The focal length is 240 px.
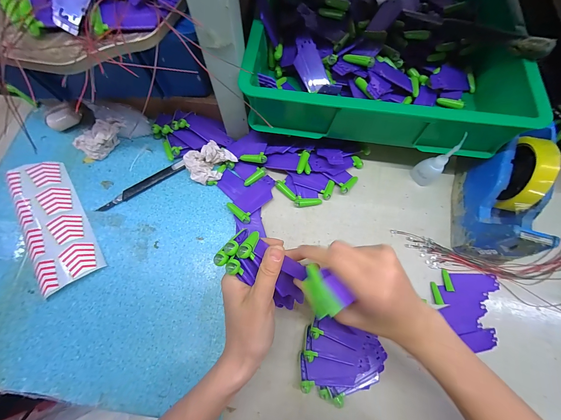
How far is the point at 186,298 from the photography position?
33.7cm

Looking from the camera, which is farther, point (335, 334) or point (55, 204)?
point (55, 204)

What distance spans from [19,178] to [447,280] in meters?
0.667

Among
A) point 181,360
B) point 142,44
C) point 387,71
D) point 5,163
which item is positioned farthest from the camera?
point 5,163

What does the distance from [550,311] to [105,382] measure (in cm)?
61.1

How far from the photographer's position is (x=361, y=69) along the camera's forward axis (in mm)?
339

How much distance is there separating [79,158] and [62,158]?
0.033 meters

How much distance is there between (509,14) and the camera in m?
0.331

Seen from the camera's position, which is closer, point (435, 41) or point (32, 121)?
point (435, 41)

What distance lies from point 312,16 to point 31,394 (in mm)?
648

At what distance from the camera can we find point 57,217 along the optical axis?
1.162 feet

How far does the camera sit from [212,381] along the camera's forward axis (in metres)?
0.215

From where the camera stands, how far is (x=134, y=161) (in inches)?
15.84

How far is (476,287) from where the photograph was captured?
1.131 feet

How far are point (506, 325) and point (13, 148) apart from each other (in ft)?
2.713

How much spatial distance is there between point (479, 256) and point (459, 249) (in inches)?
1.17

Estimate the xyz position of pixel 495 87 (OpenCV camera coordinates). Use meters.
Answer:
(0.304, -0.174, 0.333)

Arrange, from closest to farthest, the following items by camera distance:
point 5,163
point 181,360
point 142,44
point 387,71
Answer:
point 142,44 < point 181,360 < point 387,71 < point 5,163

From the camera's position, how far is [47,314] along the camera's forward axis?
324mm

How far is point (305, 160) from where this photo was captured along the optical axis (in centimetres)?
37.2

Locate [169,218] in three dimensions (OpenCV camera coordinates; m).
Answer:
(-0.176, 0.013, 0.374)

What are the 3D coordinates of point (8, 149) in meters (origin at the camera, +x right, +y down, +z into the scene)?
(-0.466, -0.104, 0.403)

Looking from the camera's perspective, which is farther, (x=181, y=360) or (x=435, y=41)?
(x=435, y=41)
